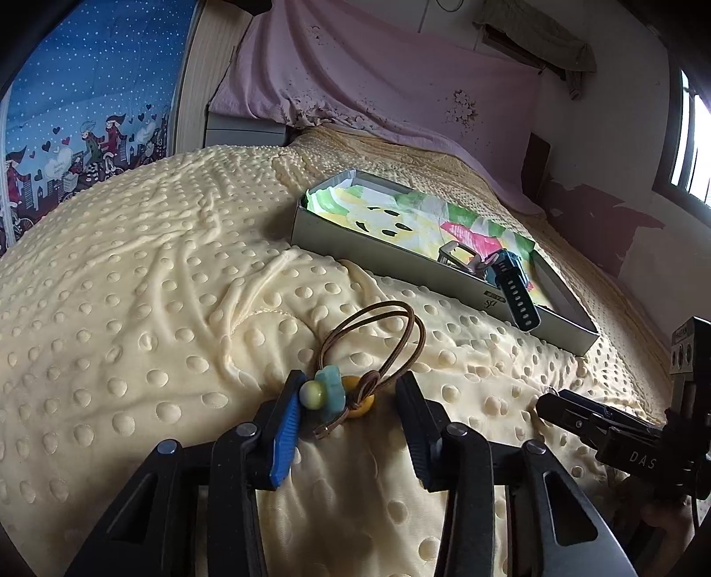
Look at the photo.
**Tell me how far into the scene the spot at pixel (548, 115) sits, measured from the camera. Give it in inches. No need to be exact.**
It's 41 in away.

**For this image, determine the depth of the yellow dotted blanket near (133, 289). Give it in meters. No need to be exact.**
The depth is 0.13 m.

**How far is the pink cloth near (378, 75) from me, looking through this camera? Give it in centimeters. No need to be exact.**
Estimated at 106 cm.

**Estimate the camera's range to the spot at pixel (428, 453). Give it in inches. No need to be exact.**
Roughly 3 in.

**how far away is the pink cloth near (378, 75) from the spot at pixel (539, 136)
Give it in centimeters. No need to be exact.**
Roughly 105 cm.

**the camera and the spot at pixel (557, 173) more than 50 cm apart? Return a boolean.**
true

